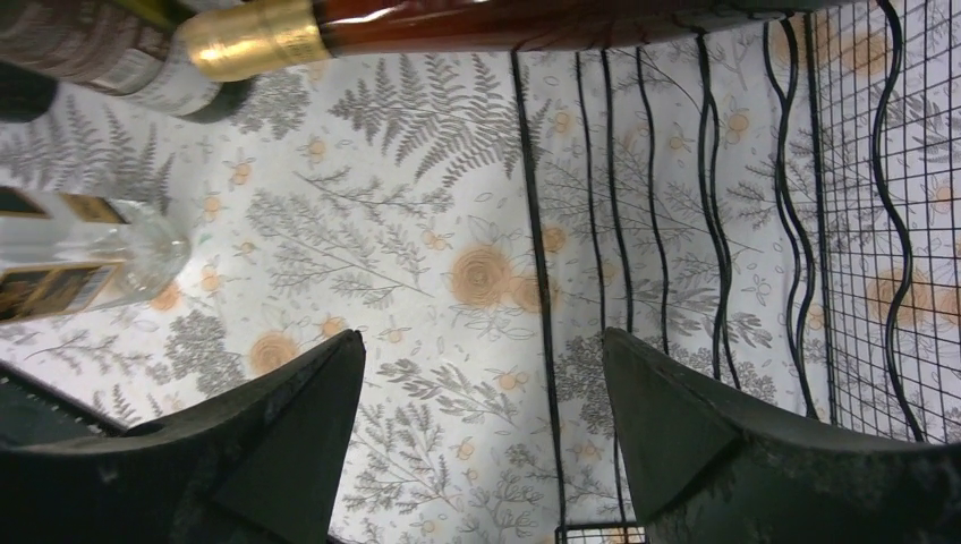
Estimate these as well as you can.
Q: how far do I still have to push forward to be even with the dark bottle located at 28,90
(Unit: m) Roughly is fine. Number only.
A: 0.25
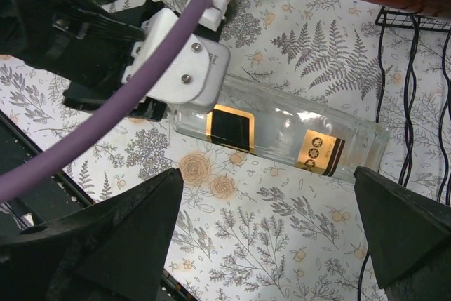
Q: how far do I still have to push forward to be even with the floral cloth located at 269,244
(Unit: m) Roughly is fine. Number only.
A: 0.05
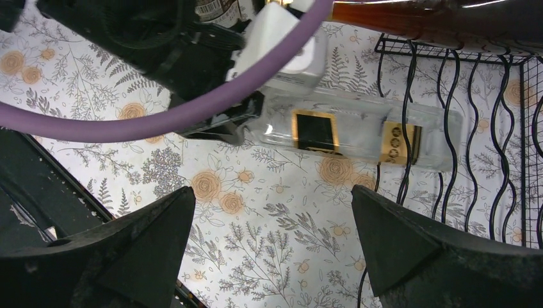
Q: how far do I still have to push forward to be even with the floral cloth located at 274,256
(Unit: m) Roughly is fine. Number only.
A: 0.04
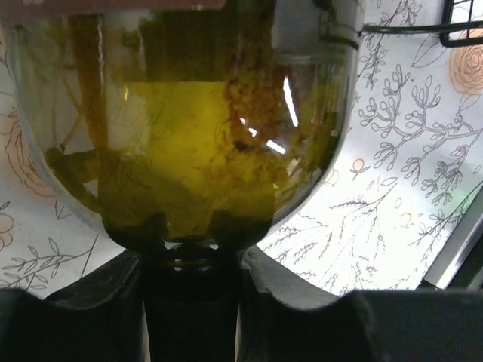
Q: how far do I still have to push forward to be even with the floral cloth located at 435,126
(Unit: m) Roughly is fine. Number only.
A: 0.06
